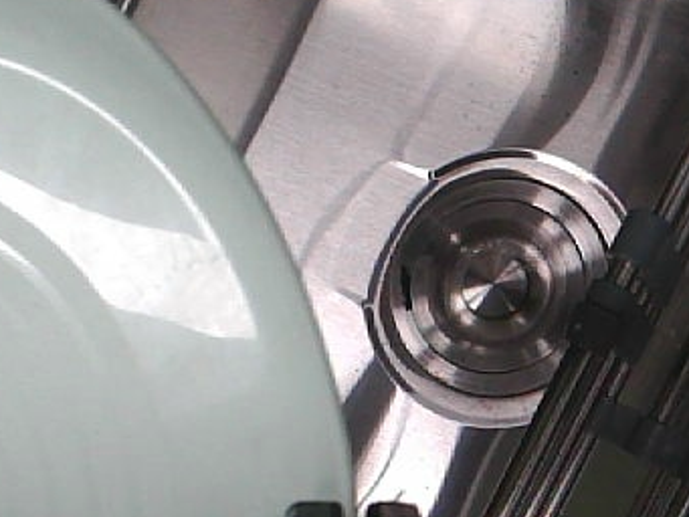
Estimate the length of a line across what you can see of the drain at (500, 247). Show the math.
True span: about 13.8 cm
Opposite edges: (424, 403), (545, 156)
Span in pixels = sqrt((545 - 424)^2 + (403 - 156)^2) = 275 px
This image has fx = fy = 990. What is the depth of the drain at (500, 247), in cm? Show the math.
Distance = focal length * true span / span in pixels = 990 * 13.8 / 275 = 49.7 cm
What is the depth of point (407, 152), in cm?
52.8
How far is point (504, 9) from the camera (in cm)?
51.7
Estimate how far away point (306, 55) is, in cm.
56.0
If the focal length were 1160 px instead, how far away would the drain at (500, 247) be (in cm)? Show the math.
Distance = focal length * true span / span in pixels = 1160 * 13.8 / 275 = 58.2 cm
